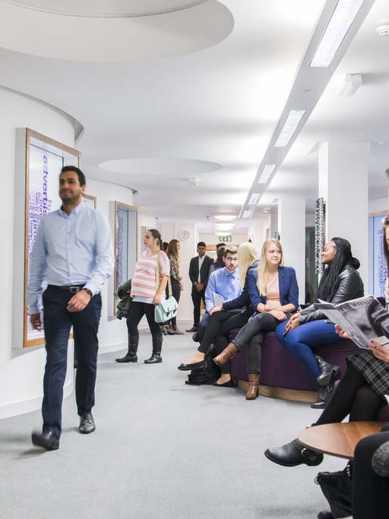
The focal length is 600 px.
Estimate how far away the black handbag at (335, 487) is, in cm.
235.2
